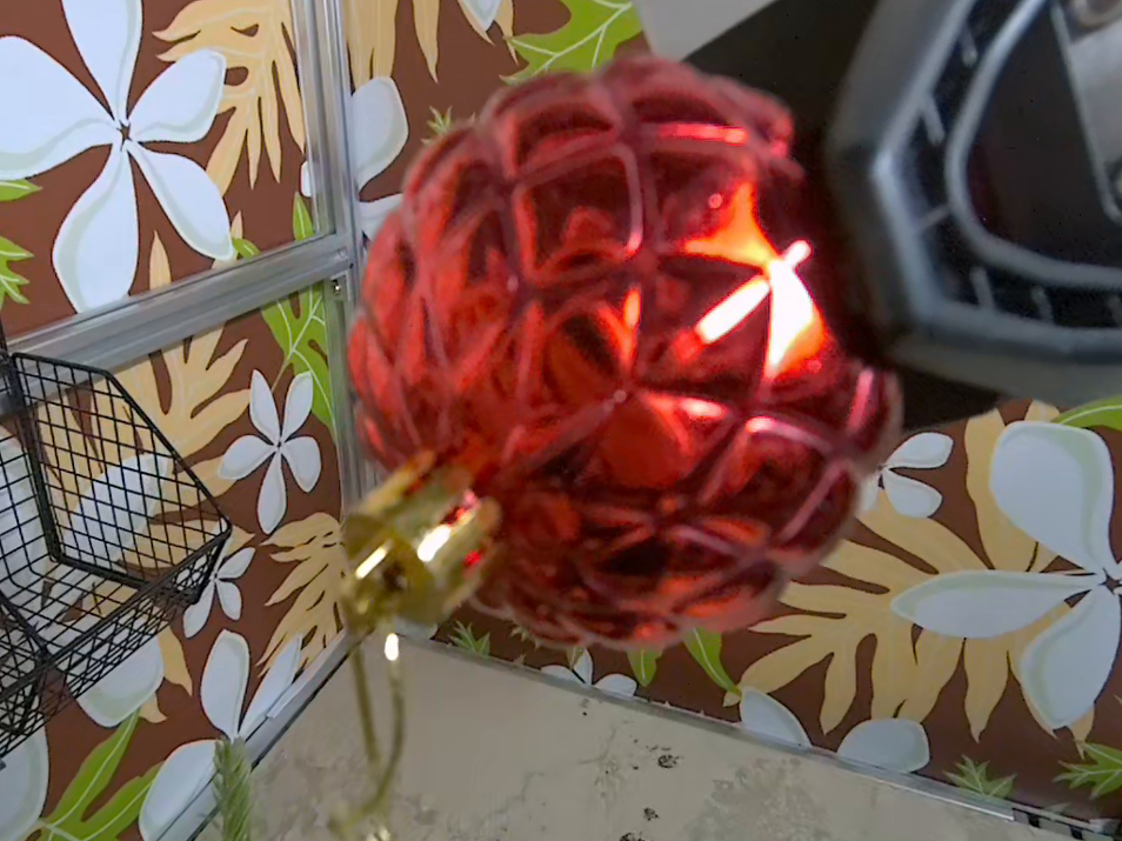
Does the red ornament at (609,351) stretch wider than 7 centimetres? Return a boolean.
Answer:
false
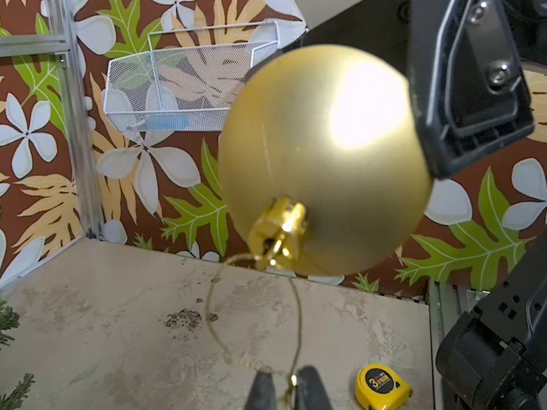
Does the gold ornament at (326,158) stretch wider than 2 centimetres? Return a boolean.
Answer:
true
